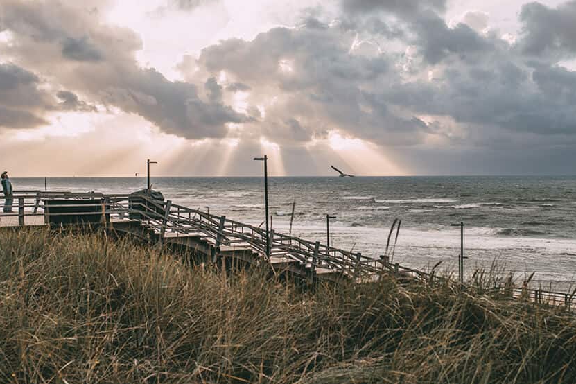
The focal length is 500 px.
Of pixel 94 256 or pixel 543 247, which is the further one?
pixel 543 247

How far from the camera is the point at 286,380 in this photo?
376 cm

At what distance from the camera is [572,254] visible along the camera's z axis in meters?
43.1

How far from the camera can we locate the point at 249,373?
174 inches

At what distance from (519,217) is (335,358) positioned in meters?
79.1

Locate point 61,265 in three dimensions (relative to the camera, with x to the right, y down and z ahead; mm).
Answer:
(-2834, 914, 6407)

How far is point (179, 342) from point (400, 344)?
6.41ft

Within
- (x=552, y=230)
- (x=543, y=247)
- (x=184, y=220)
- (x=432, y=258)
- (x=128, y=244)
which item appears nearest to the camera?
(x=128, y=244)

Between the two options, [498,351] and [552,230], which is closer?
[498,351]

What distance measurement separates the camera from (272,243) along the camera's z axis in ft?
56.9

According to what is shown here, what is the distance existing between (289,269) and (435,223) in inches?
2209

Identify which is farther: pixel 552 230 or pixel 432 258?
pixel 552 230

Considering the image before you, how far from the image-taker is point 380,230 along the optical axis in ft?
203

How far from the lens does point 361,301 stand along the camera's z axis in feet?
16.4

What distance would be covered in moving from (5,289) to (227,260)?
33.4ft

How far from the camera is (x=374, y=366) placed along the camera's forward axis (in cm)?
386

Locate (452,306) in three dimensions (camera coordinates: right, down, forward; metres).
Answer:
(1.54, 1.07, 4.62)

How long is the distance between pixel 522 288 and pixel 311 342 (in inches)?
81.7

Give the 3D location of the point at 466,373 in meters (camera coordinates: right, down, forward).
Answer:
(1.29, 1.31, 3.56)

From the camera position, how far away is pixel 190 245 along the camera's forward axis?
53.5 ft

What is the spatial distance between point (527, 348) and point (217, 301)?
306 cm

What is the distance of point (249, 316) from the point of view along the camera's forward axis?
17.1ft

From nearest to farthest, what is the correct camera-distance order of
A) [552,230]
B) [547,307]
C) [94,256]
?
[547,307]
[94,256]
[552,230]
